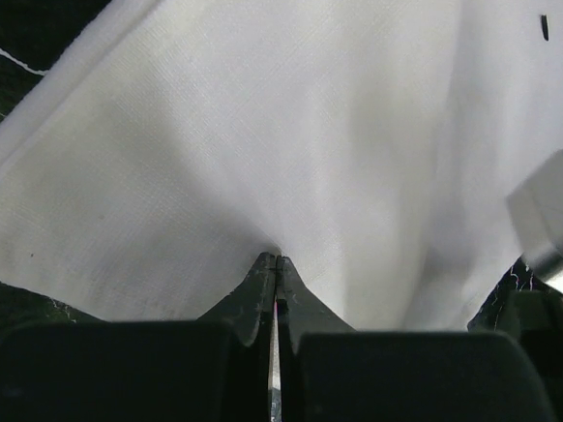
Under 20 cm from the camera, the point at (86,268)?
Yes.
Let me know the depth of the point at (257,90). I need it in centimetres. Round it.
12 cm.
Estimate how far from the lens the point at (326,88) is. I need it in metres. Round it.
0.14 m.
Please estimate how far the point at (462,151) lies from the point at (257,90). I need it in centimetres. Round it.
11 cm.
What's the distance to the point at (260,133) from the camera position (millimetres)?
130 mm.
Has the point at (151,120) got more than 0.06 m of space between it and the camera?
Yes.
